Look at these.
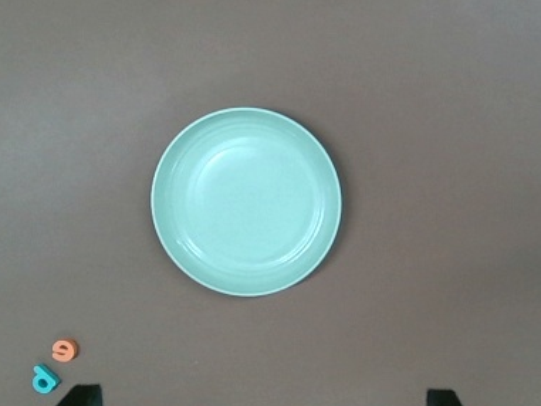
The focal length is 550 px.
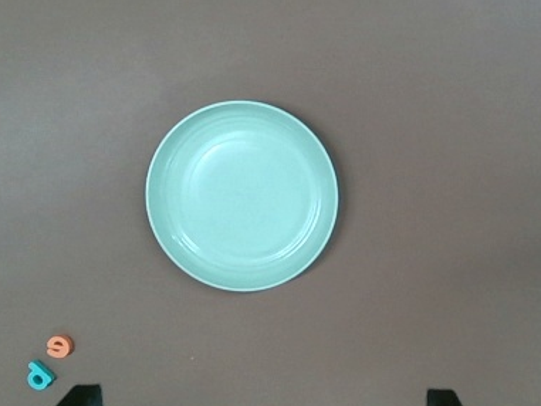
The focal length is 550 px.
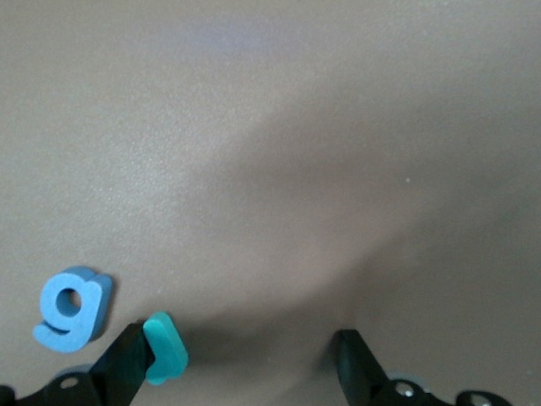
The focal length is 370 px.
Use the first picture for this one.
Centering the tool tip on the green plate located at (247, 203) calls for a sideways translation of two inches left.
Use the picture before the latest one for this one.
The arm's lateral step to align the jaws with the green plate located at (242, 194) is two inches left.
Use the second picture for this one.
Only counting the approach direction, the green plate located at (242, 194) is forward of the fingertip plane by seventeen inches.
